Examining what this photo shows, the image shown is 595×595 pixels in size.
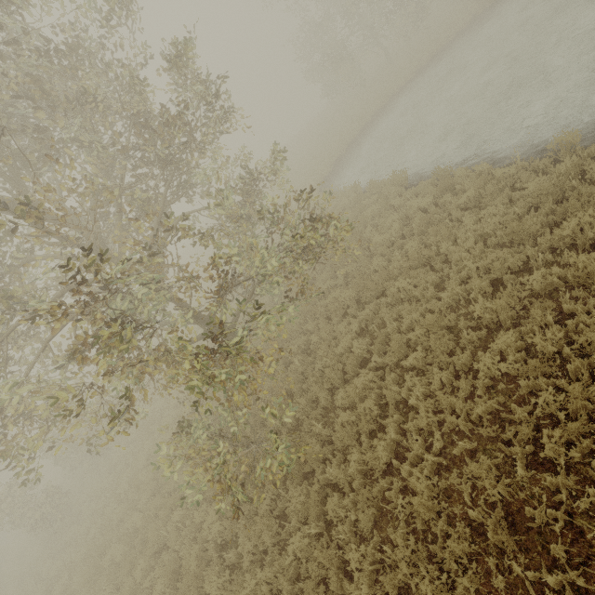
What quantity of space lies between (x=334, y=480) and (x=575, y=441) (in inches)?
172

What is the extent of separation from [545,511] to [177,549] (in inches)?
368

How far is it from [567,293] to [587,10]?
1452cm

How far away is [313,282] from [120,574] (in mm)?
12014

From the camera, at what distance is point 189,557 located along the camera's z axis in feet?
25.0

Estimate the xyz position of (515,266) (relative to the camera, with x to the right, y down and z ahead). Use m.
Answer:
(5.04, -0.72, 6.88)

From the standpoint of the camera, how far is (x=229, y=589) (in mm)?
6871

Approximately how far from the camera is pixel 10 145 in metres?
7.24

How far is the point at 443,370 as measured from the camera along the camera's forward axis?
6.29 meters

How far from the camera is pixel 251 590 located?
20.6 feet

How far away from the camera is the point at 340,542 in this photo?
581 centimetres

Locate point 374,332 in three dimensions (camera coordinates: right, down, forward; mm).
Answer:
(2302, 1046, 8930)

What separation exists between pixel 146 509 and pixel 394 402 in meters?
10.3

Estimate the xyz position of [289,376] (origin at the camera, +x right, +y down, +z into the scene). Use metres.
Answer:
(-0.25, 2.52, 9.55)

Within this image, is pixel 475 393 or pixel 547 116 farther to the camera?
pixel 547 116

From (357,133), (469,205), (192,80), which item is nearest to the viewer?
(192,80)

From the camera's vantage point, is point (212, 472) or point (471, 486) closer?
point (471, 486)

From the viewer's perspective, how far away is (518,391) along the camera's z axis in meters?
5.50

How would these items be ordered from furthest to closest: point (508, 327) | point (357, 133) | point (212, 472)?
1. point (357, 133)
2. point (508, 327)
3. point (212, 472)

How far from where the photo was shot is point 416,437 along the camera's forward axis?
6047 millimetres

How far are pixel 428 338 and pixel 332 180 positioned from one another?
16.1 m

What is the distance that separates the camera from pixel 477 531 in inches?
187

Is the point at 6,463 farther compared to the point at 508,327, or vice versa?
the point at 6,463
